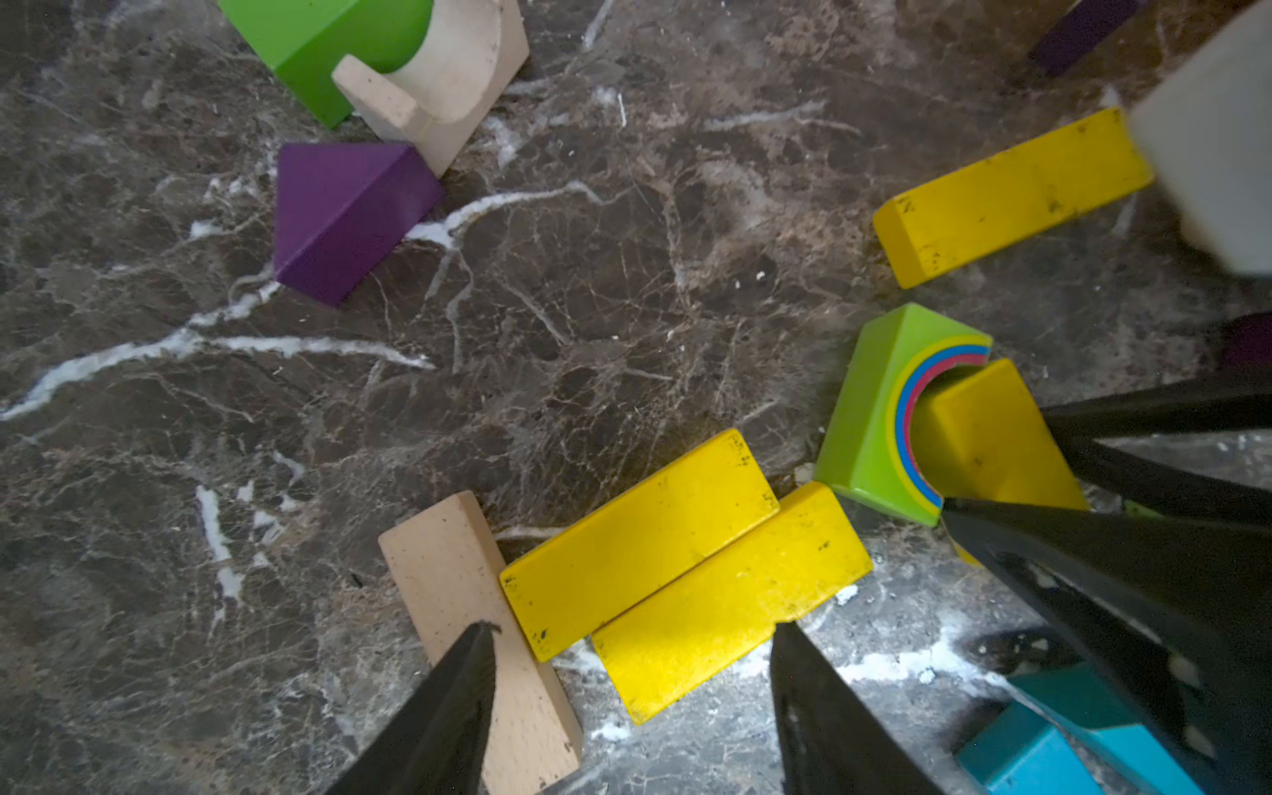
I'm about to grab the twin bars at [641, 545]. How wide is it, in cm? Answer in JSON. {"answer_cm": 3.0}
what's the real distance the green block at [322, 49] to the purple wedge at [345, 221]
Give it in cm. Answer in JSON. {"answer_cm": 5.6}
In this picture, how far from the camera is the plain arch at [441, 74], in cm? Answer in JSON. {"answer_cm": 16.1}
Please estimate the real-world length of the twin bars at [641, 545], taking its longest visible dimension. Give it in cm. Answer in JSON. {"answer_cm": 8.9}
